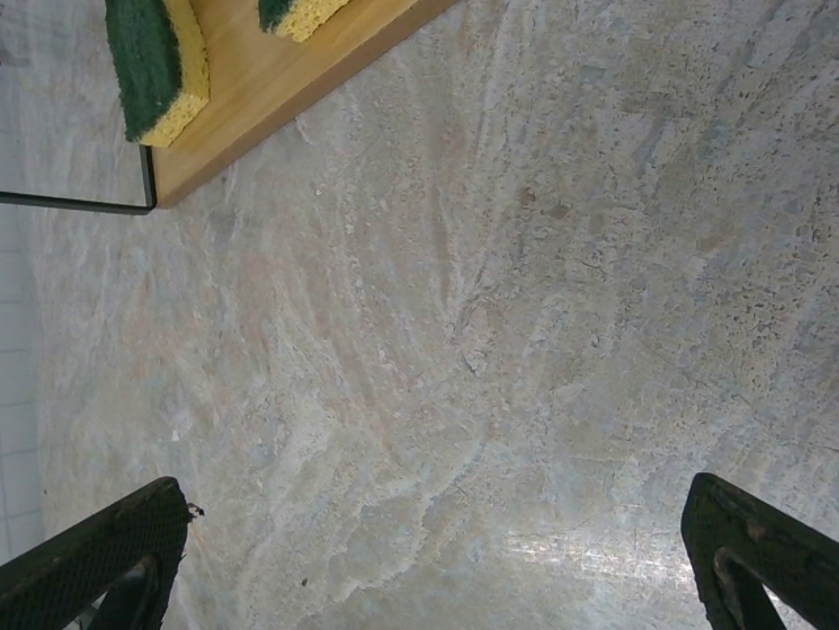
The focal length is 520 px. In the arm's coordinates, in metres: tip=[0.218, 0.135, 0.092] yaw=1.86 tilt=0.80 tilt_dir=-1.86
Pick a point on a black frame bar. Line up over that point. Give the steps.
Black frame bar: at (7, 197)
Going straight down, the gripper lands at: (614, 417)
Error right in the picture: about -0.303 m
Error up in the picture: about 0.092 m
Picture right, in the arm's axes = (cos(yaw), sin(yaw)) = (cos(1.86), sin(1.86)) = (-0.285, 0.958)
Picture up, in the arm's axes = (-sin(yaw), cos(yaw)) = (-0.958, -0.285)
Move = error right * picture right + error up * picture up = -0.303 * (-0.285, 0.958) + 0.092 * (-0.958, -0.285) = (-0.002, -0.316) m
New position = tip + move = (0.218, 0.135) + (-0.002, -0.316) = (0.216, -0.181) m
Length of the move = sqrt((-0.002)^2 + (-0.316)^2) = 0.316 m
Lined up before the move (within 0.02 m)? 0.316 >= 0.02, so no
